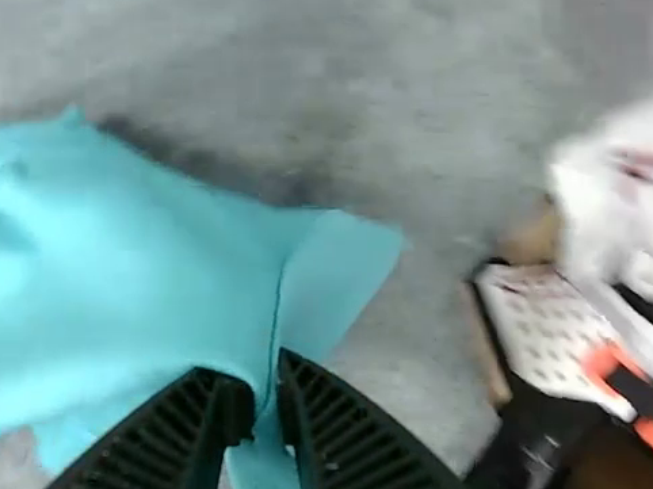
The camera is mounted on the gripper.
Query: distance from camera to the point at column 575, row 301? Tell me briefly.
Result: Around 253 millimetres.
Query: What's the depth to the point at column 572, row 302? Use a full sentence.
Result: The camera is 253 millimetres from the point at column 572, row 302.
Query: Say whether the point at column 104, row 450 is located less than 200 millimetres from the camera that shot this. Return a boolean.
Result: true
Query: Estimate the distance from the camera to the point at column 428, row 263. Tell me briefly.
Result: About 288 millimetres.
Query: Give me the depth of the point at column 106, row 58. Tell me briefly.
Result: Estimated at 288 millimetres.
